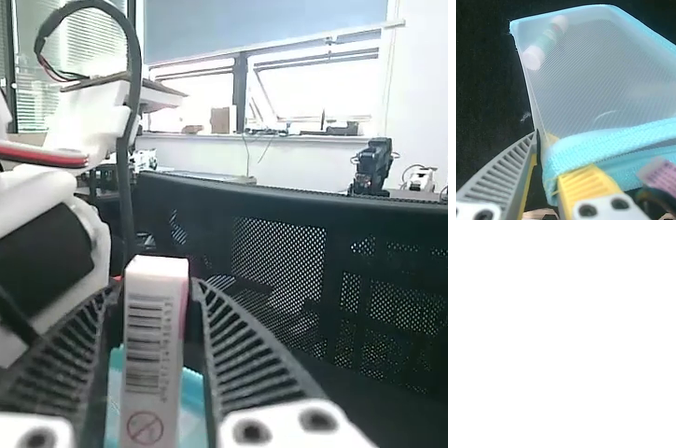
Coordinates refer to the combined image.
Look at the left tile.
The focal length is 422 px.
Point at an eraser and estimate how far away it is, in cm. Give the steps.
Pixel: (153, 355)
Opposite edges: (124, 351), (181, 353)
Apparent size = sqrt((181 - 124)**2 + (353 - 351)**2) = 57 px
Real size ~ 1.7 cm
Distance = focal length * real size / apparent size = 422 * 1.7 / 57 = 12.6 cm
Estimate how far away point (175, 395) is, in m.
0.127
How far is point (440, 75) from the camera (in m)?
2.132
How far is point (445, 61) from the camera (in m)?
2.105
